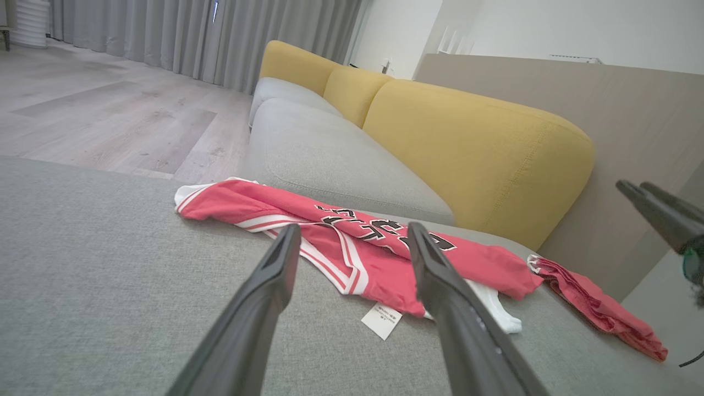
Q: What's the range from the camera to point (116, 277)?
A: About 19 cm
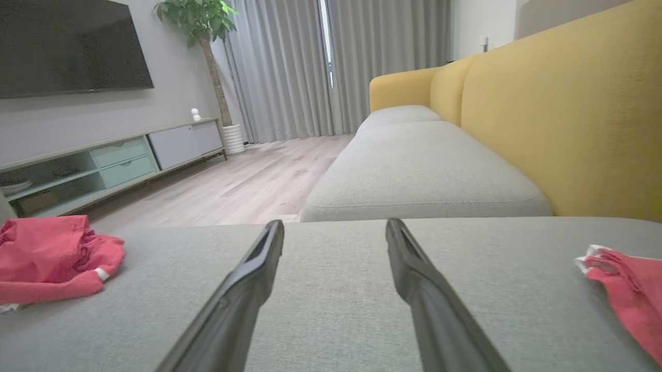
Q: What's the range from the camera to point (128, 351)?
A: About 24 cm
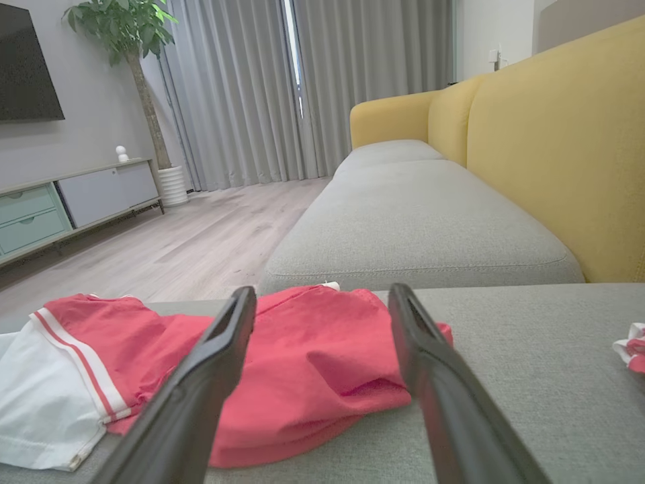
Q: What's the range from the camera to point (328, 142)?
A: About 357 cm
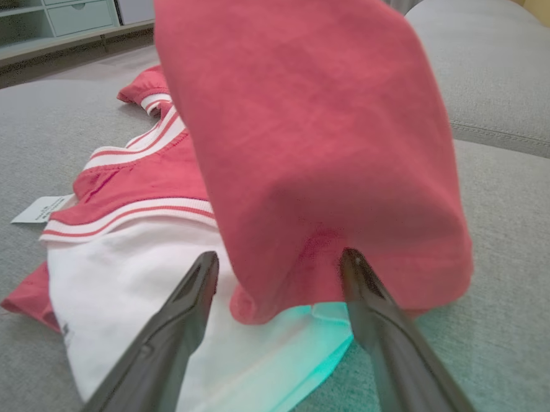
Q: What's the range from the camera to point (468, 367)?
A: About 11 cm
